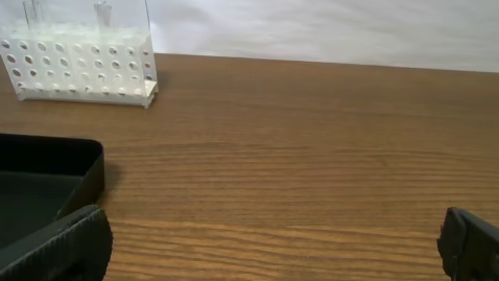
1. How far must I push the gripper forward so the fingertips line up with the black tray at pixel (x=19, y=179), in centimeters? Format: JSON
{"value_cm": 19.2}
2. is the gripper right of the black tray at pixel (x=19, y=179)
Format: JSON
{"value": true}
